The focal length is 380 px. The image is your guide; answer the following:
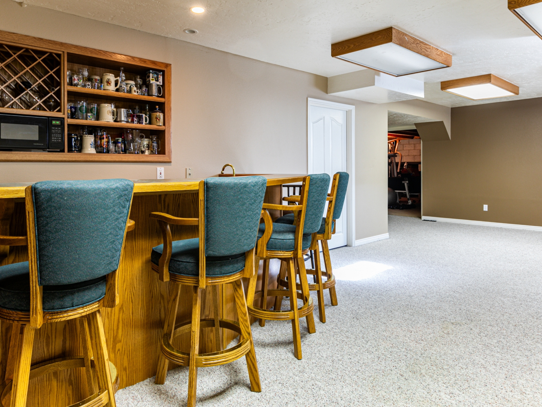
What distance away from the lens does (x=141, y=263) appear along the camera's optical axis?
1.87 m

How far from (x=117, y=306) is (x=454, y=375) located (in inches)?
70.4

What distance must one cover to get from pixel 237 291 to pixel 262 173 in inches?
96.9

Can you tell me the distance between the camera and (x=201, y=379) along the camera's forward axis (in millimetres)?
1967

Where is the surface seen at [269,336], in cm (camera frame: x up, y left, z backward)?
(-87, 1, -247)

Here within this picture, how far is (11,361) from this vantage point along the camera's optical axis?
143 cm

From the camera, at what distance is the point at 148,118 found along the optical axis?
10.9ft

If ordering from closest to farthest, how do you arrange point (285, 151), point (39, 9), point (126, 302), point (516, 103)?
1. point (126, 302)
2. point (39, 9)
3. point (285, 151)
4. point (516, 103)

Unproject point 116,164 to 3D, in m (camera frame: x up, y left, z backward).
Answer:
(0.33, 1.30, -3.13)

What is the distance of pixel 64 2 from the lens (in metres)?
2.61

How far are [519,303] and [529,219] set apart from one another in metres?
4.64

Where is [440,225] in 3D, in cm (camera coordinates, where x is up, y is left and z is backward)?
(-43, -338, -755)

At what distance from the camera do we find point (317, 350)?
7.50 ft

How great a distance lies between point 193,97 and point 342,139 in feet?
8.10

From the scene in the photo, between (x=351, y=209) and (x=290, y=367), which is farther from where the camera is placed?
(x=351, y=209)

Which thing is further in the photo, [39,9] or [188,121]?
[188,121]

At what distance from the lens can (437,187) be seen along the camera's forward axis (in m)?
8.08

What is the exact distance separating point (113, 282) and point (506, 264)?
4.61m

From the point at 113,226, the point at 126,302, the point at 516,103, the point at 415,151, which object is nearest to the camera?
the point at 113,226

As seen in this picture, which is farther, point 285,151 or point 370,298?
point 285,151

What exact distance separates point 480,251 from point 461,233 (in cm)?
151

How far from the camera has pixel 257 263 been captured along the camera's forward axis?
224 centimetres

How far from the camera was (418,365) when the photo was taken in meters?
2.12
